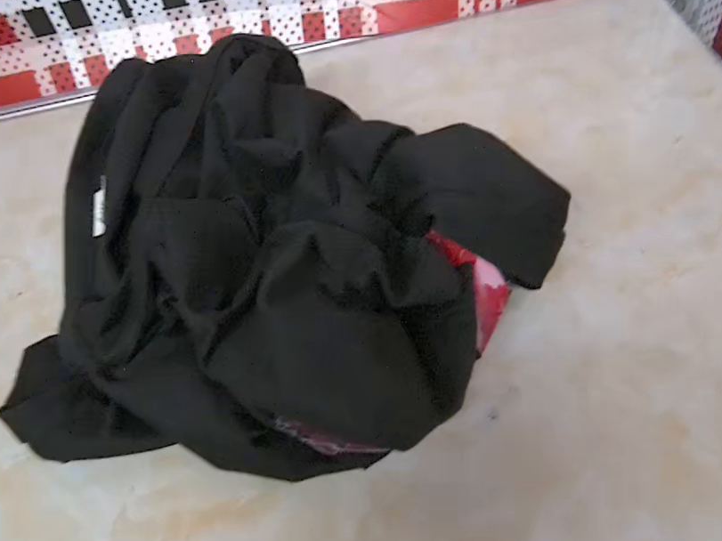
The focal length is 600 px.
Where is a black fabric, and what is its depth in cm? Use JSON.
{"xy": [269, 300], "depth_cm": 23.7}
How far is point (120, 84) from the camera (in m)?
0.322
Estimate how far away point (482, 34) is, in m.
0.439
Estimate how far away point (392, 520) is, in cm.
25.2
